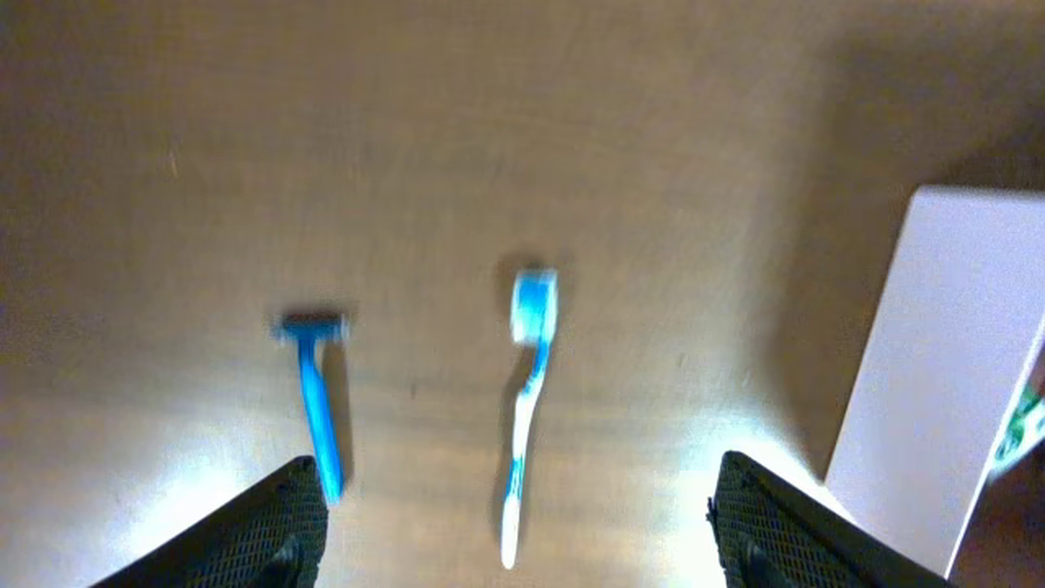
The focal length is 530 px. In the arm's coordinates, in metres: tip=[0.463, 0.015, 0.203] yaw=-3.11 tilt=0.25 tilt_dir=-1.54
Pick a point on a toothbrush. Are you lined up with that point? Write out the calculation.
Toothbrush: at (534, 294)
Spot straight below the gripper: (524, 279)
Offset right in the picture ≈ 0.006 m
Offset up in the picture ≈ -0.008 m
Picture right, in the arm's axes = (cos(yaw), sin(yaw)) = (cos(-3.11), sin(-3.11)) = (-1.000, -0.032)
Picture up, in the arm's axes = (-sin(yaw), cos(yaw)) = (0.032, -1.000)
Move = offset right × picture right + offset up × picture up = 0.006 × (-1.000, -0.032) + (-0.008) × (0.032, -1.000) = (-0.006, 0.008) m
Target = tip + move = (0.463, 0.015) + (-0.006, 0.008) = (0.457, 0.023) m
Length of the move = √((-0.006)² + 0.008²) = 0.010 m
Lined up (within 0.02 m)? 0.010 < 0.02, so yes
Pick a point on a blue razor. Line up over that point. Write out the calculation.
Blue razor: at (314, 329)
Spot straight below the gripper: (524, 279)
Offset right in the picture ≈ -0.121 m
Offset up in the picture ≈ -0.030 m
Picture right, in the arm's axes = (cos(yaw), sin(yaw)) = (cos(-3.11), sin(-3.11)) = (-1.000, -0.032)
Picture up, in the arm's axes = (-sin(yaw), cos(yaw)) = (0.032, -1.000)
Move = offset right × picture right + offset up × picture up = -0.121 × (-1.000, -0.032) + (-0.030) × (0.032, -1.000) = (0.120, 0.034) m
Target = tip + move = (0.463, 0.015) + (0.120, 0.034) = (0.583, 0.049) m
Length of the move = √(0.120² + 0.034²) = 0.125 m
Lined up before the move (within 0.02 m)? 0.125 ≥ 0.02, so no
